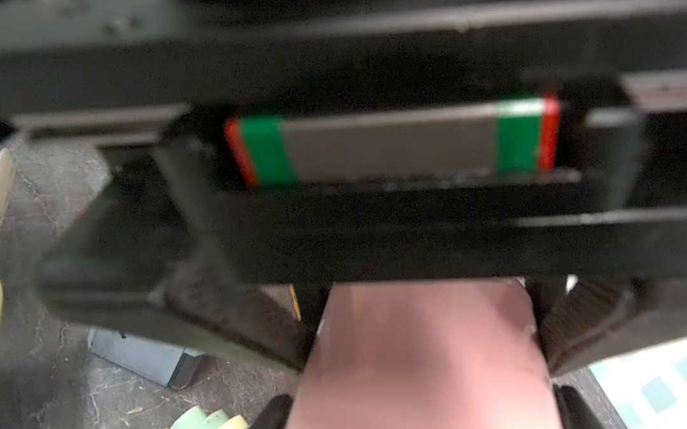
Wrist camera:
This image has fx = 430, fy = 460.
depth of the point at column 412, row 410 7.2 cm
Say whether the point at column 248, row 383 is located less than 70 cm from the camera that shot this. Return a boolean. True
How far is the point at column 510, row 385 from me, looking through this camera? 7.4 cm
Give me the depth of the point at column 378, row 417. 7.2 cm
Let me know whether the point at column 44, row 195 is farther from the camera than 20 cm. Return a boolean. True
